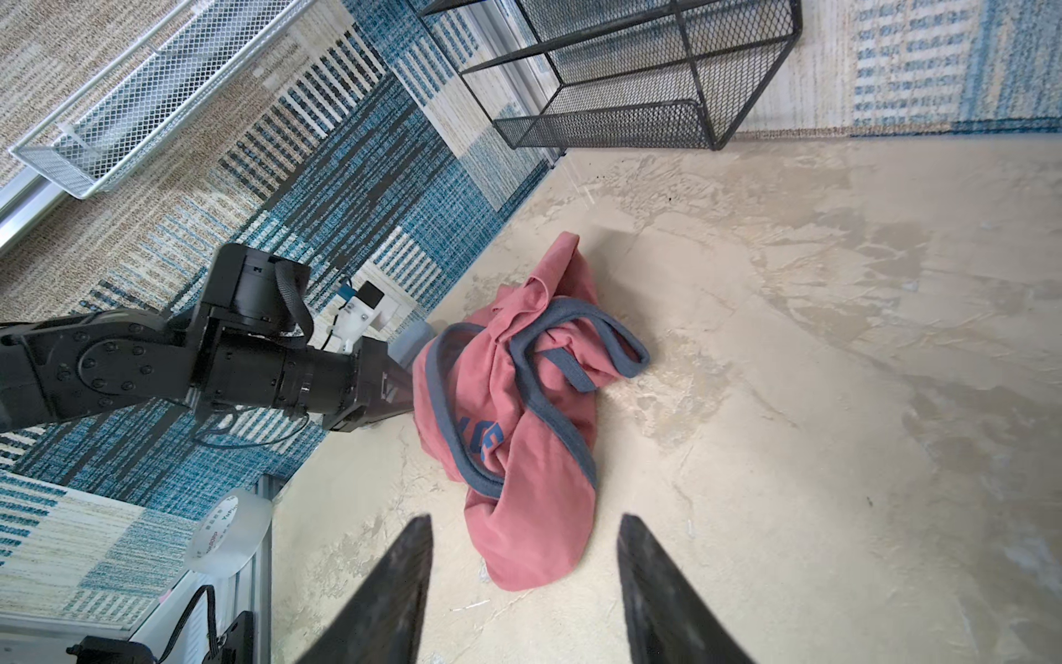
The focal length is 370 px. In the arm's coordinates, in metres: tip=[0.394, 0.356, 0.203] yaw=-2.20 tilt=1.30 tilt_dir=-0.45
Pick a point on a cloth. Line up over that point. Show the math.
Cloth: at (510, 372)
Spot straight below the gripper: (704, 637)
Error right in the picture ≈ -0.088 m
Error up in the picture ≈ 0.168 m
Picture right, in the arm's axes = (cos(yaw), sin(yaw)) = (cos(-2.20), sin(-2.20)) = (-0.589, -0.808)
Picture up, in the arm's axes = (-sin(yaw), cos(yaw)) = (0.808, -0.589)
Move = error right * picture right + error up * picture up = -0.088 * (-0.589, -0.808) + 0.168 * (0.808, -0.589) = (0.188, -0.028) m
New position = tip + move = (0.394, 0.356) + (0.188, -0.028) = (0.582, 0.328) m
Length of the move = sqrt(0.188^2 + (-0.028)^2) = 0.190 m
Lined up to begin with (within 0.02 m)? 0.190 >= 0.02, so no
